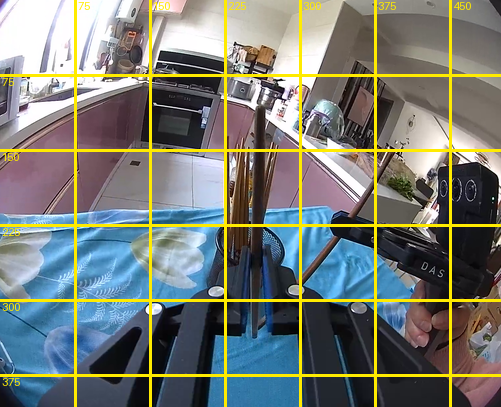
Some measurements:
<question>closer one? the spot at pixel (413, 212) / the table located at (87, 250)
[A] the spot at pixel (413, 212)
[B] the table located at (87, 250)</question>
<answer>B</answer>
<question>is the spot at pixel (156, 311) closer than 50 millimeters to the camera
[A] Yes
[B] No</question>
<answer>B</answer>
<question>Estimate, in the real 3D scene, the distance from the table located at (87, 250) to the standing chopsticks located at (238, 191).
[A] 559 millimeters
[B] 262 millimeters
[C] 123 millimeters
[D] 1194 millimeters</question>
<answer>B</answer>
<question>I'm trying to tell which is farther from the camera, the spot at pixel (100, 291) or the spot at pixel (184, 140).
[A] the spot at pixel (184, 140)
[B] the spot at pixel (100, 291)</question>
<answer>A</answer>
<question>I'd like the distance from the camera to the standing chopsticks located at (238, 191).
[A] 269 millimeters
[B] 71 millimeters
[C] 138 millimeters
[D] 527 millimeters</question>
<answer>A</answer>
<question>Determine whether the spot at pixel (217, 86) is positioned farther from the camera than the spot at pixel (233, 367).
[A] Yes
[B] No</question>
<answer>A</answer>
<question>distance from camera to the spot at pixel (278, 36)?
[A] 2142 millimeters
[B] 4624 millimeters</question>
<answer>A</answer>
